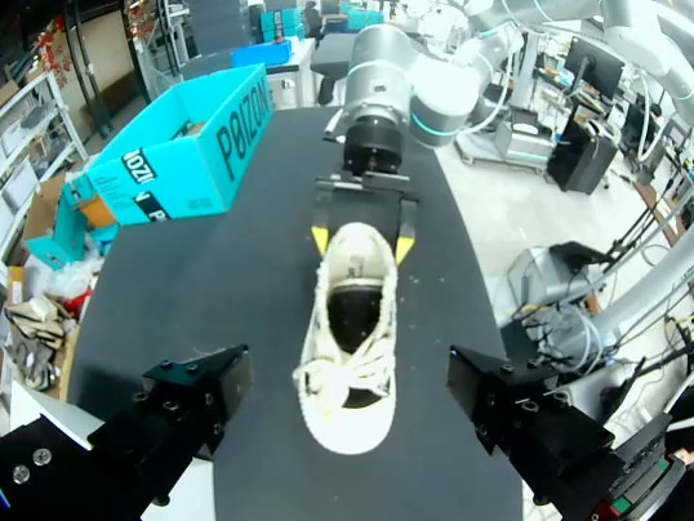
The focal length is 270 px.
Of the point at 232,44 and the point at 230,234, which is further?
the point at 232,44

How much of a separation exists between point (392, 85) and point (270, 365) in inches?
15.45

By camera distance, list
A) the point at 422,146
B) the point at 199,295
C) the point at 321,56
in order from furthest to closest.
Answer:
the point at 321,56, the point at 422,146, the point at 199,295

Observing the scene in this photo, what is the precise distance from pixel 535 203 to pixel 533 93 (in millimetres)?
850

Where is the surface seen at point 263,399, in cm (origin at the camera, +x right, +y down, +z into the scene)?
(-9.4, 15.7, 27.1)

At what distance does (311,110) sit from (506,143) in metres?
1.582

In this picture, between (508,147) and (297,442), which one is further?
(508,147)

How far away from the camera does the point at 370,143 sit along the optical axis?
273mm

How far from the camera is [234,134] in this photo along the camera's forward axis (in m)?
0.428

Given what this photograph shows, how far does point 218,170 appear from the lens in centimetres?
39.0

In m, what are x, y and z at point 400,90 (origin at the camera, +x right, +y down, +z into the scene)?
(0.073, -0.233, 0.318)

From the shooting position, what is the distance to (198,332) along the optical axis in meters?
0.316

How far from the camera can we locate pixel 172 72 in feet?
7.674

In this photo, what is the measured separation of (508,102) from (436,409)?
2322mm

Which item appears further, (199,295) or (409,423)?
(199,295)

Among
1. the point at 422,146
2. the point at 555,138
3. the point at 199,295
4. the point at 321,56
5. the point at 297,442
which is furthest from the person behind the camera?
the point at 555,138

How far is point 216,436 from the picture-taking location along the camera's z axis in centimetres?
6.7

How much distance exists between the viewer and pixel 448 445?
236 mm

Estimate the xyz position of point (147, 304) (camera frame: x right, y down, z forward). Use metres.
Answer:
(-0.308, 0.070, 0.336)

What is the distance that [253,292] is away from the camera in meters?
0.351

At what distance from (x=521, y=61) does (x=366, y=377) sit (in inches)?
88.48

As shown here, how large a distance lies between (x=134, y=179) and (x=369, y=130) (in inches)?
15.45

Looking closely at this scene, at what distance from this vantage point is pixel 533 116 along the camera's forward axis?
1407 mm
